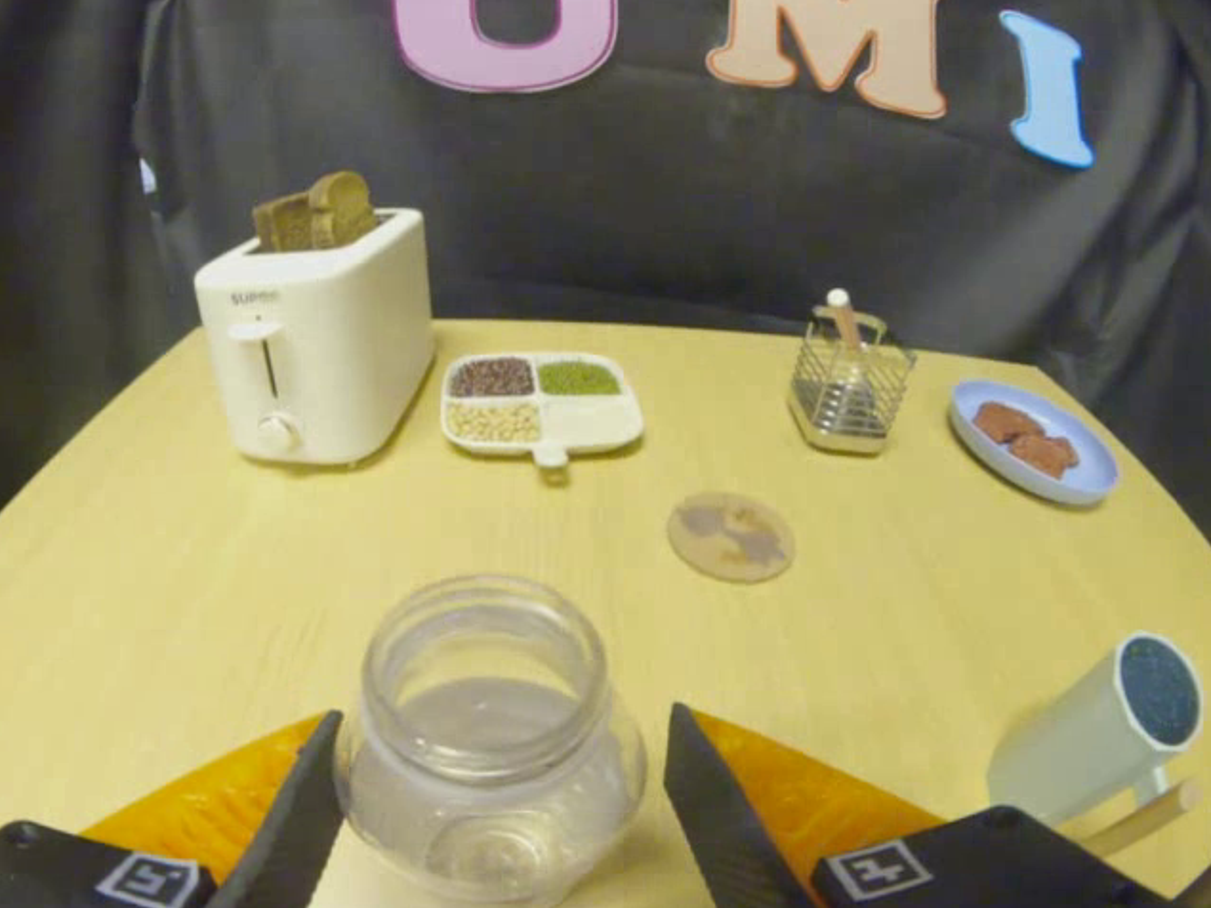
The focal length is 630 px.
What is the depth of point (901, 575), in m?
0.36
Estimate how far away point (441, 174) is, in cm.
65.7
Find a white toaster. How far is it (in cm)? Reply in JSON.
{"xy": [319, 315], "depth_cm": 36.2}
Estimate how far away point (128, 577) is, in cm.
34.1
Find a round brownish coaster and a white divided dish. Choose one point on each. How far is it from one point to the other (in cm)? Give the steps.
Round brownish coaster: pixel (735, 540), depth ≈ 37.8 cm
White divided dish: pixel (582, 420), depth ≈ 47.1 cm
Difference in the image plane ≈ 13.1 cm
Depth difference = 47.1 - 37.8 = 9.3 cm
Distance = √(difference in the image plane² + depth difference²) = √(13.1² + 9.3²) = 16.1 cm
